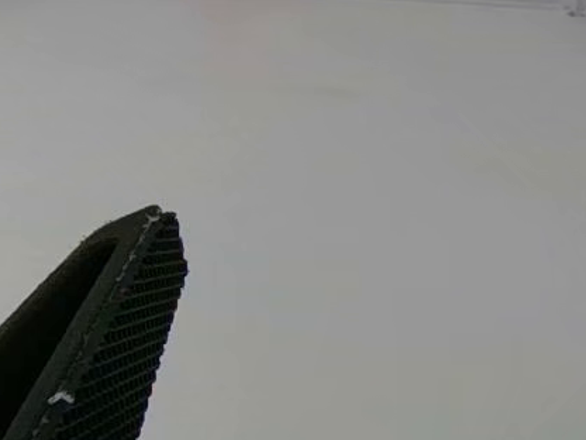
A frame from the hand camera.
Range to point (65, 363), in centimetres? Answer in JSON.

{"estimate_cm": 9.9}

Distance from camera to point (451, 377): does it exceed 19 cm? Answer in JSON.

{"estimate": true}

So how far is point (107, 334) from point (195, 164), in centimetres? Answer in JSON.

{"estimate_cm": 29.6}

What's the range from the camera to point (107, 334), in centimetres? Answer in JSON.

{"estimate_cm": 10.5}

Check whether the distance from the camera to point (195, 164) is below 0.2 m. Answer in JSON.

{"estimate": false}

